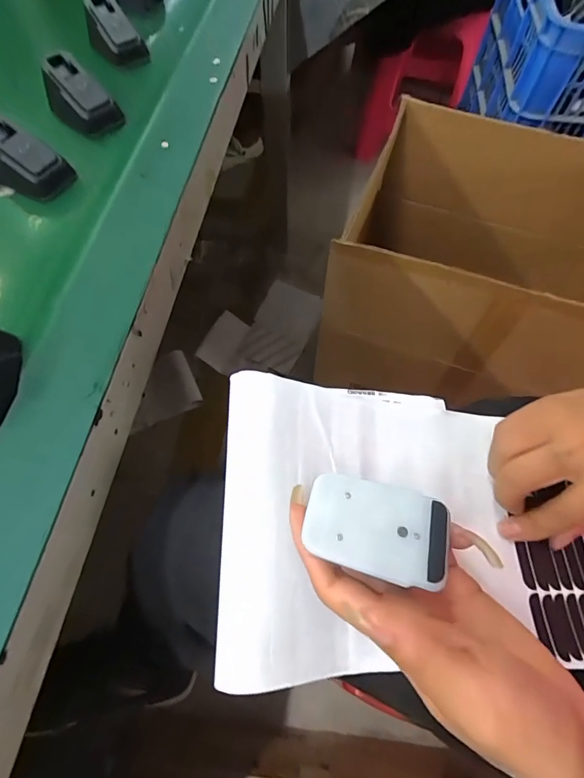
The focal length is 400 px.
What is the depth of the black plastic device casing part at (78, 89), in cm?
36.5
